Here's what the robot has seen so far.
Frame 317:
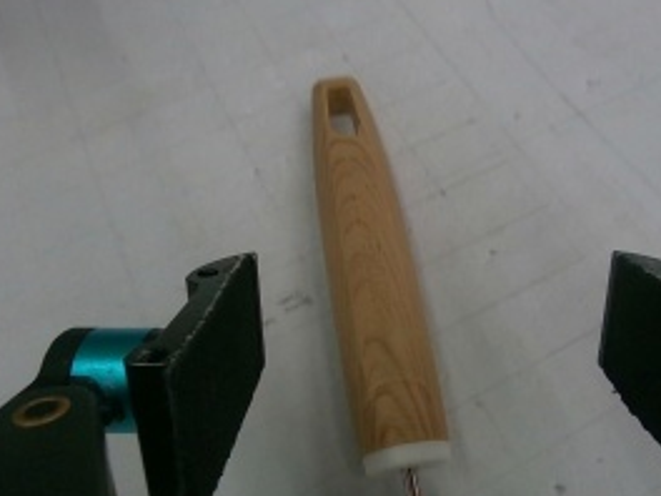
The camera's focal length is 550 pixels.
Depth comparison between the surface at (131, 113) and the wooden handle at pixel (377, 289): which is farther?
the surface at (131, 113)
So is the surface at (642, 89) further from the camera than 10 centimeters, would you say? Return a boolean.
true
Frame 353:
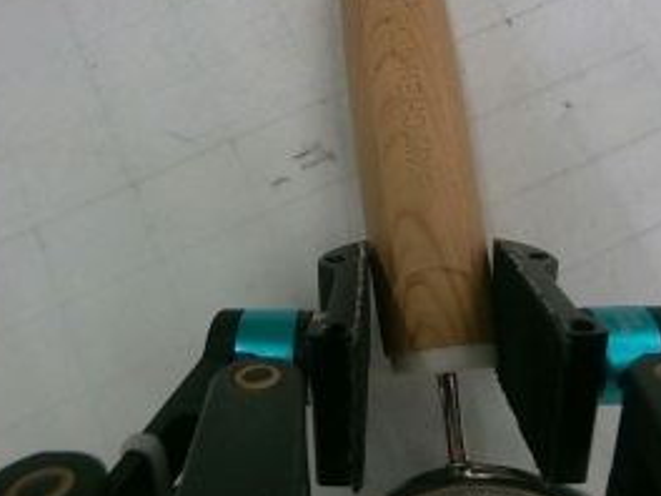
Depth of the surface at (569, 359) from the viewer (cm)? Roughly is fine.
The depth is 6 centimeters.
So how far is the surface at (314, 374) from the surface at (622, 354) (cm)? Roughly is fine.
~4 centimeters
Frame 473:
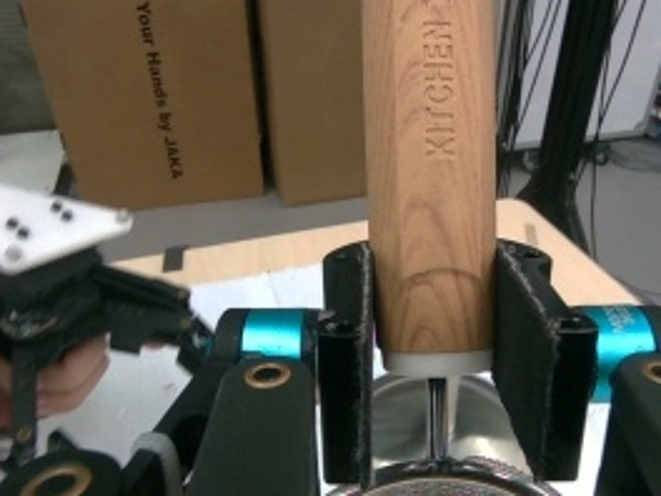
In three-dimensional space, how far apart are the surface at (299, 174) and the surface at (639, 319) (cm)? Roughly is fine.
Somewhere around 193 centimeters.
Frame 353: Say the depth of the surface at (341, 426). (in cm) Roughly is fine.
7 centimeters.
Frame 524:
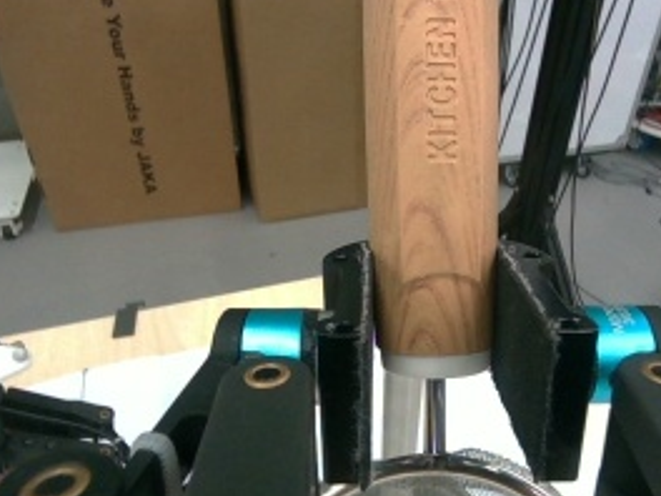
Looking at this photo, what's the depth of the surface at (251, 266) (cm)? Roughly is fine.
It's roughly 177 centimeters from the lens.
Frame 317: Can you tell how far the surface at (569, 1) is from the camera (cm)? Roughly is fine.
The surface at (569, 1) sits about 20 centimeters away.
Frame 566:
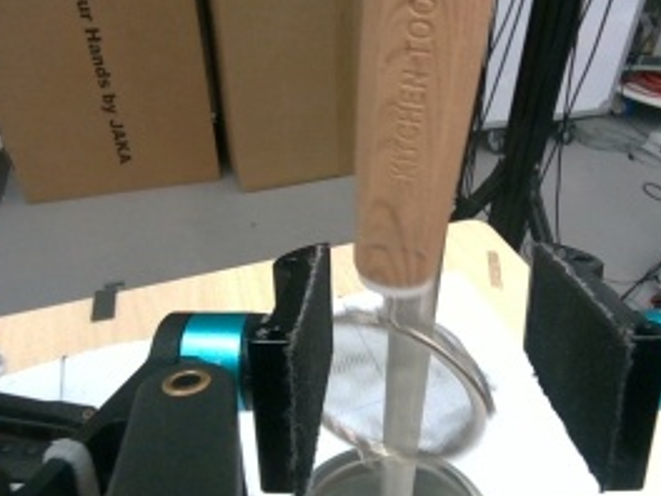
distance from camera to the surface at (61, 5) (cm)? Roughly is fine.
Approximately 153 centimeters.
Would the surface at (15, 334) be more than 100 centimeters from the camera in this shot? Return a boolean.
false
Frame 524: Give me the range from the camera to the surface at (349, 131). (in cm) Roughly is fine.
It's about 191 centimeters away.
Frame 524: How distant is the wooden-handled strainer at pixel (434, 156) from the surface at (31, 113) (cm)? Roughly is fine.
The distance is about 185 centimeters.
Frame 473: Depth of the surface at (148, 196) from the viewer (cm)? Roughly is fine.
About 195 centimeters from the camera.
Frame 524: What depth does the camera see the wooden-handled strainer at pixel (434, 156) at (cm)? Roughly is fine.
About 9 centimeters.
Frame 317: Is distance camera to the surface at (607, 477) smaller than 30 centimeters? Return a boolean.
true
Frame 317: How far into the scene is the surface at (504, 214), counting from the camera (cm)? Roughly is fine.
Around 16 centimeters.
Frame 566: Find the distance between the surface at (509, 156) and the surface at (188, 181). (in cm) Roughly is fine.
Around 112 centimeters, point to point.
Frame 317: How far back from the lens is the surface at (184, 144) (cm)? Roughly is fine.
Somewhere near 19 centimeters.
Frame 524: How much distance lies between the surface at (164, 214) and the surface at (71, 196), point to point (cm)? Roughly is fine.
Close to 29 centimeters.
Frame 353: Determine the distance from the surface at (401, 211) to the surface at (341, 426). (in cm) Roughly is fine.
About 4 centimeters apart.
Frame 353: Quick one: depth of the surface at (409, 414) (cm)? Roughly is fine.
Around 11 centimeters.
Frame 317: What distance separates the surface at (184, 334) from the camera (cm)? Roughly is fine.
Looks like 8 centimeters.
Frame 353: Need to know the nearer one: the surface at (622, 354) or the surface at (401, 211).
The surface at (622, 354) is closer.
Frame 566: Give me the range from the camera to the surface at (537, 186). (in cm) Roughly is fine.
It's roughly 142 centimeters from the lens.
